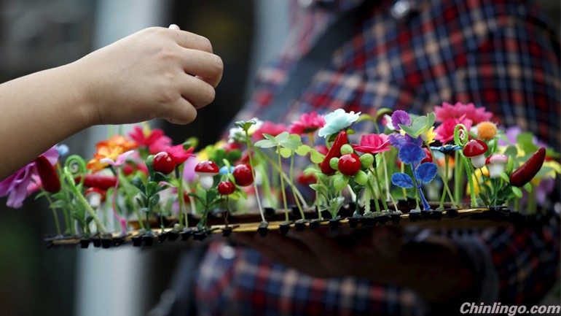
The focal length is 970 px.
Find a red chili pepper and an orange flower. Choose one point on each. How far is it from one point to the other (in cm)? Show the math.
Red chili pepper: pixel (334, 152), depth ≈ 65.3 cm
Orange flower: pixel (109, 151), depth ≈ 74.4 cm
Offset in the image plane ≈ 16.8 cm
Depth offset = 74.4 - 65.3 = 9.1 cm
Total distance = sqrt(offset in the image plane^2 + depth offset^2) = sqrt(16.8^2 + 9.1^2) = 19.1 cm
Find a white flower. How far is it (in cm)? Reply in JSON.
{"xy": [337, 122], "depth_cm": 66.0}
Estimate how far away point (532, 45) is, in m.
0.942
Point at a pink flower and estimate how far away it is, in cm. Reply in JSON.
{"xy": [462, 111], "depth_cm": 71.9}
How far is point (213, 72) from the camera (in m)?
0.673
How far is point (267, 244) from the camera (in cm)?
76.9
